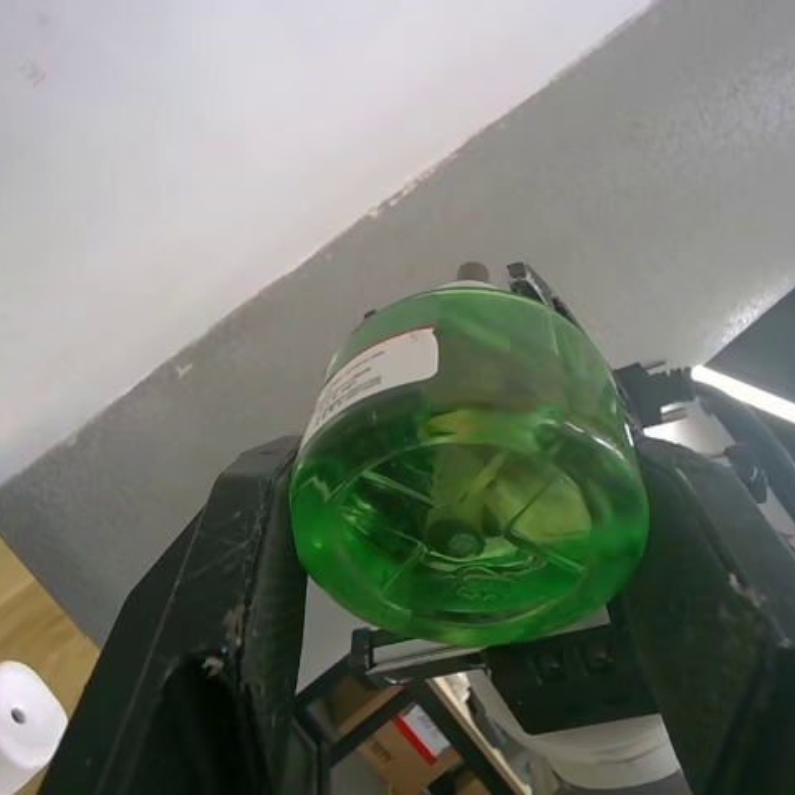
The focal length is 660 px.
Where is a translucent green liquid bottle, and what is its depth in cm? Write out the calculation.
Location: (467, 501)
Endpoints: (291, 513), (625, 426)
Size in the image = sqrt((625 - 291)^2 + (513 - 426)^2) = 345 px
Physical size: about 4.0 cm
Distance from the camera = focal length * physical size / size in the image = 660 * 4.0 / 345 = 7.7 cm
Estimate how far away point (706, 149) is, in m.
0.72
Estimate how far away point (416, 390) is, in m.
0.07
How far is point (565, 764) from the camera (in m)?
0.17
